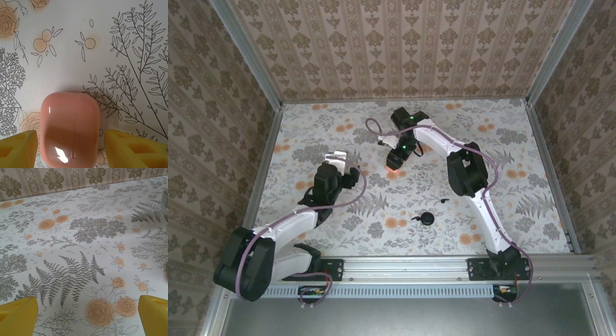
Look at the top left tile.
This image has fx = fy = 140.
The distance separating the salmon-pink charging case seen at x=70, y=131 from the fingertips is 0.005 m.
